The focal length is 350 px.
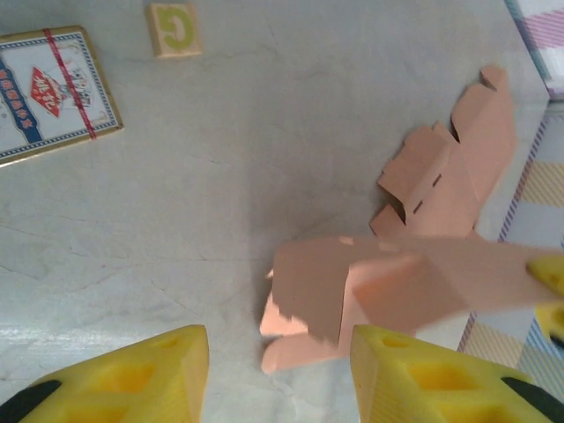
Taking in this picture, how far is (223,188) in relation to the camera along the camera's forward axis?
0.28m

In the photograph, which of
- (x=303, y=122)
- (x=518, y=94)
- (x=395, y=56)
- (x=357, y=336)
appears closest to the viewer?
(x=357, y=336)

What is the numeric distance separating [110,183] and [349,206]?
24.0 cm

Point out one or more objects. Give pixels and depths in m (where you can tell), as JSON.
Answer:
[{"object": "small lettered wooden block", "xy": [174, 29], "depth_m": 0.220}, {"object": "lifted paper box", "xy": [388, 282]}]

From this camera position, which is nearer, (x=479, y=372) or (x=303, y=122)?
(x=479, y=372)

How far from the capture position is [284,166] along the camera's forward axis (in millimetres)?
313

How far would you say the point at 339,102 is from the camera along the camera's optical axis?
336 mm

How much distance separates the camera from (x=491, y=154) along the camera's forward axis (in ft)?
1.72

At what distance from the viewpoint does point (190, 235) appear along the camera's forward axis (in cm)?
27.3

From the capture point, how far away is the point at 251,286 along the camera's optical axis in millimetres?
320

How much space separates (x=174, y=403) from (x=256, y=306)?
268mm

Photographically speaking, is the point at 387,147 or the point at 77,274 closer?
the point at 77,274

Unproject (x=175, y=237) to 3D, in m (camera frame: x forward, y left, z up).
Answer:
(0.266, 0.078, -0.019)

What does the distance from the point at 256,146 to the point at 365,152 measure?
0.14 meters

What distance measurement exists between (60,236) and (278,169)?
17.5cm

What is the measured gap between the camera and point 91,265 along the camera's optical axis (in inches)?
9.23

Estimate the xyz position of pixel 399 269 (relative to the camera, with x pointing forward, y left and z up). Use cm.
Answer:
(18.9, -6.7, -3.1)

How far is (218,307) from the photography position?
0.30 m
